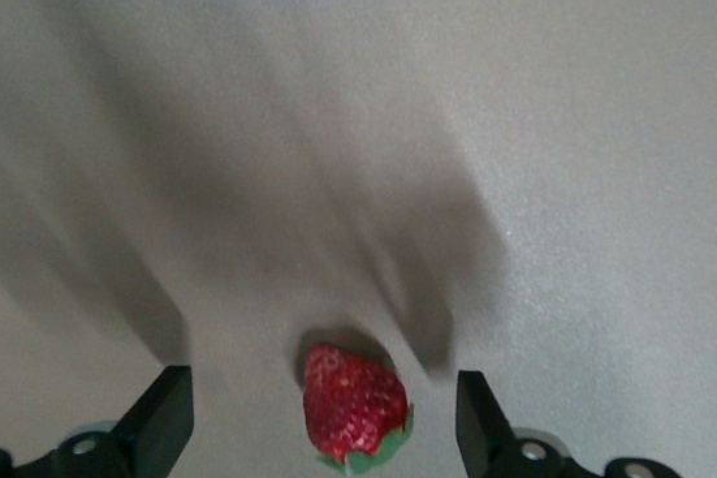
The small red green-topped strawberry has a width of 3.2 cm.
